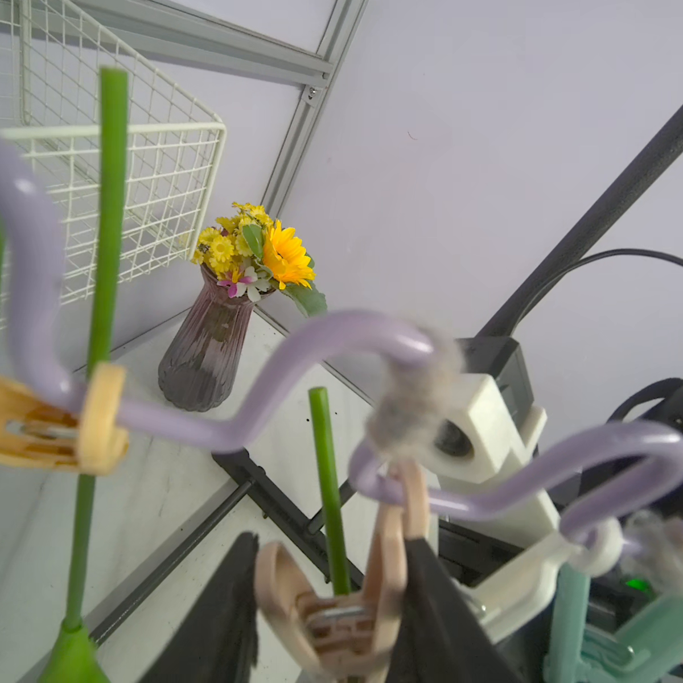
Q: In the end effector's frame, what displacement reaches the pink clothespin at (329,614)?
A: Left by 0.1 inches / down by 0.1 inches / back by 0.5 inches
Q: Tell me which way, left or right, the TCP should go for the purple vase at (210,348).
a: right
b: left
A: b
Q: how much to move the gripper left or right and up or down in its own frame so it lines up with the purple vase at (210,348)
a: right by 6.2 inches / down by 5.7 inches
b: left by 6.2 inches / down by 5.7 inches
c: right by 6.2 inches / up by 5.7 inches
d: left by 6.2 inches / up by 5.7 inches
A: b
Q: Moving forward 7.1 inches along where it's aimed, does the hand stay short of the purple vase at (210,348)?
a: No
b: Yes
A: b
